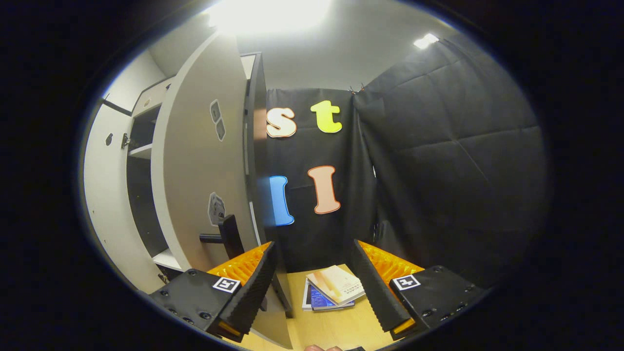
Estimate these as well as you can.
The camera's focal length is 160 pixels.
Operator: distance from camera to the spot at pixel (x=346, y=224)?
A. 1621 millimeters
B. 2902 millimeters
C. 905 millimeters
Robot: C. 905 millimeters
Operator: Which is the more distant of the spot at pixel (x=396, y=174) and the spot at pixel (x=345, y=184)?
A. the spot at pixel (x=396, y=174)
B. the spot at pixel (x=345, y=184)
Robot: B. the spot at pixel (x=345, y=184)
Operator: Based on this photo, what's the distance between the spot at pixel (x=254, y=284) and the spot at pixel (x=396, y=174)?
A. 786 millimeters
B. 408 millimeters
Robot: A. 786 millimeters
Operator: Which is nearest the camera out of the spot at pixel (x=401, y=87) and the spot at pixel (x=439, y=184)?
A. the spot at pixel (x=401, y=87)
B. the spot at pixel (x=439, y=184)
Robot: B. the spot at pixel (x=439, y=184)
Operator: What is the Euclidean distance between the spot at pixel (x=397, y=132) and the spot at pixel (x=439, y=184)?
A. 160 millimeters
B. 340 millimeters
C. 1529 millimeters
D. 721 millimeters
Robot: B. 340 millimeters
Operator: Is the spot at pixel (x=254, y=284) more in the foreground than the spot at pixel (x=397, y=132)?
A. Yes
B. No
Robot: A. Yes
